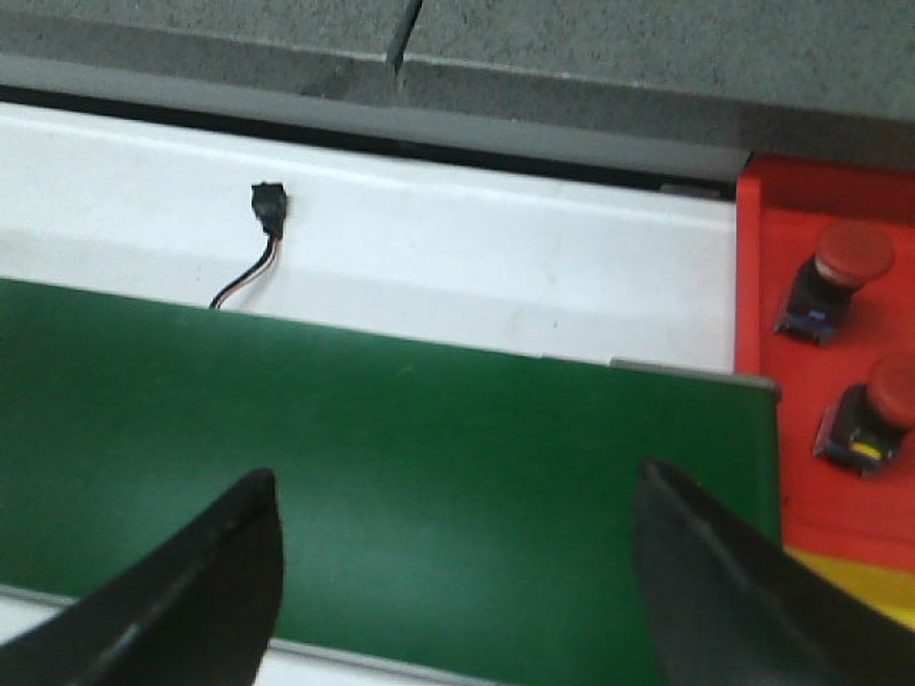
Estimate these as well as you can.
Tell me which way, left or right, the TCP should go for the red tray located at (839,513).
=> right
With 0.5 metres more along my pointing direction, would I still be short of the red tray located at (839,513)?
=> no
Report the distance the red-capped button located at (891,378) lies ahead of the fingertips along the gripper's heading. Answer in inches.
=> 8 inches
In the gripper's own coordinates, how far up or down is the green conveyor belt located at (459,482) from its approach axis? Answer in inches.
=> 4 inches down
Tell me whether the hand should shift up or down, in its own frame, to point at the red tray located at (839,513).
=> down
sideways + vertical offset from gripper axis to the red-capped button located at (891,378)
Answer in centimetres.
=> 19 centimetres to the right, 6 centimetres down
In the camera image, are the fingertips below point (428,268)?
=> yes
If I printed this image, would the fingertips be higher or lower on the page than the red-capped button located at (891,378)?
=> lower
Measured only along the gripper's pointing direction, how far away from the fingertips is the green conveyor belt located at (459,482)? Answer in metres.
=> 0.17 metres
